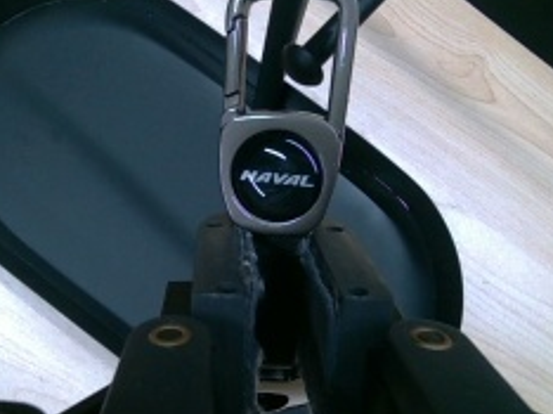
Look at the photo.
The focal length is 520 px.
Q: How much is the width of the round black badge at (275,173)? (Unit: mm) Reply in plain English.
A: For the round black badge at (275,173), the width is 13 millimetres.
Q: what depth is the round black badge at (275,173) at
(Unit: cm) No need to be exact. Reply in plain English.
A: In camera coordinates, the round black badge at (275,173) has a depth of 8 centimetres.
